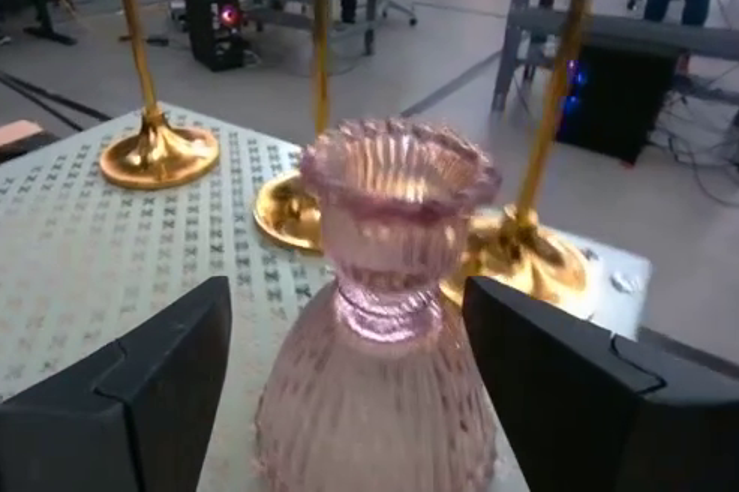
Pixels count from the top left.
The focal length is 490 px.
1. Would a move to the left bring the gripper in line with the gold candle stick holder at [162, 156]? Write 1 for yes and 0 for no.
1
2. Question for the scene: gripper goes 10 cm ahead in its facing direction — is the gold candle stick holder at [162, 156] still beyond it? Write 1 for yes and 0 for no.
1
